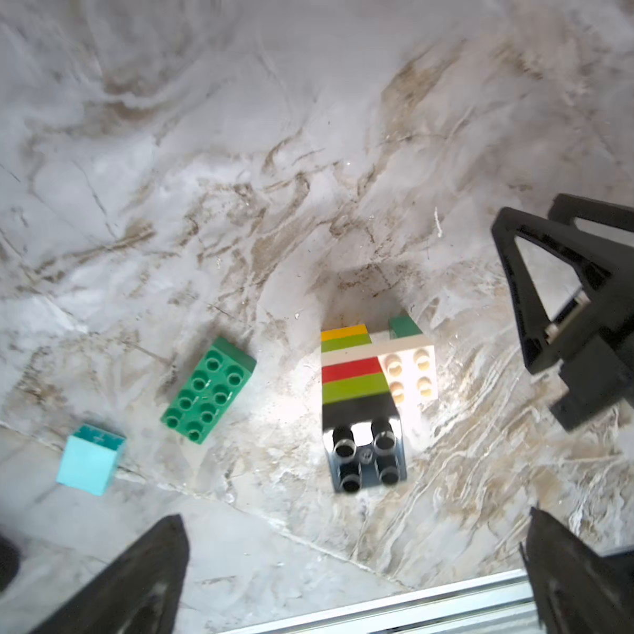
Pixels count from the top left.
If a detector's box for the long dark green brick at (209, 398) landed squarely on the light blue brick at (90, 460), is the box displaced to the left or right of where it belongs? left
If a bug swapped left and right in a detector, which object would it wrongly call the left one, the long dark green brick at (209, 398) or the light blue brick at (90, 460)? the long dark green brick
